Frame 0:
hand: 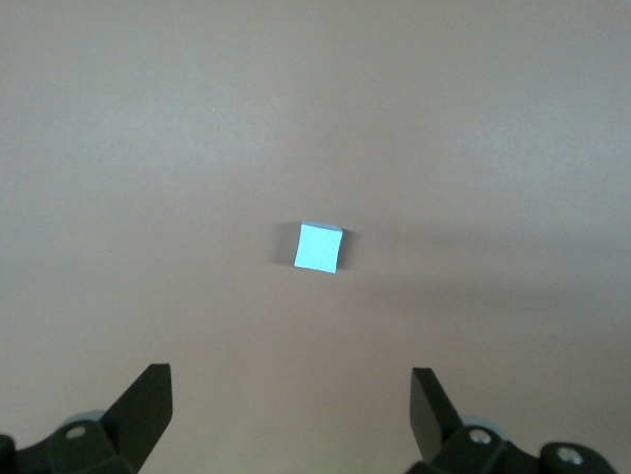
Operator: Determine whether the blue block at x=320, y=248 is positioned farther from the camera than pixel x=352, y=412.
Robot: no
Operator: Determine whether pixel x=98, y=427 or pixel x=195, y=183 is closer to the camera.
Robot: pixel x=98, y=427
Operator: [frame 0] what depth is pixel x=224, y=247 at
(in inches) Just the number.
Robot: 24.9
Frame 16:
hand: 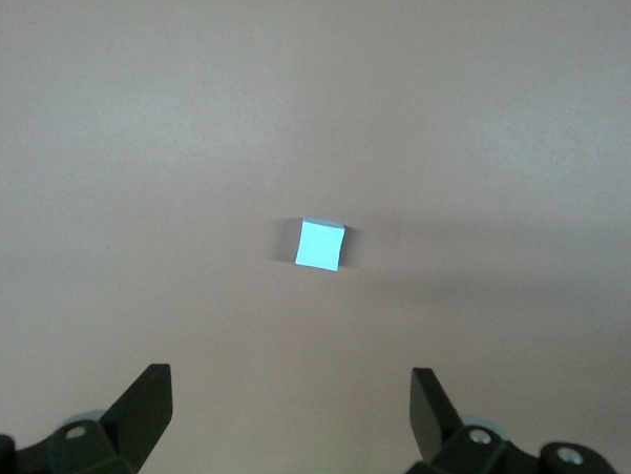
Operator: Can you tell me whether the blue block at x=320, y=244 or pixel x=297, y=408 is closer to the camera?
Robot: blue block at x=320, y=244
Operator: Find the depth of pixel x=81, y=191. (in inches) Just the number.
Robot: 24.1
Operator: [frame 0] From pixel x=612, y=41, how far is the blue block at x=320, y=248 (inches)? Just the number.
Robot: 20.6
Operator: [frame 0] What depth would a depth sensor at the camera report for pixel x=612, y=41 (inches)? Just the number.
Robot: 23.1
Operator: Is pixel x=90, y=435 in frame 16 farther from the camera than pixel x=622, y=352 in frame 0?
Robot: no
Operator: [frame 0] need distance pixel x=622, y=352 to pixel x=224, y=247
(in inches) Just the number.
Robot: 26.0
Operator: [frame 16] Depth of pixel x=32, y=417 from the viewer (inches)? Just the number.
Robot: 26.3
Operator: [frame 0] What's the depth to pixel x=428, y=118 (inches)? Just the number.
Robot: 23.8
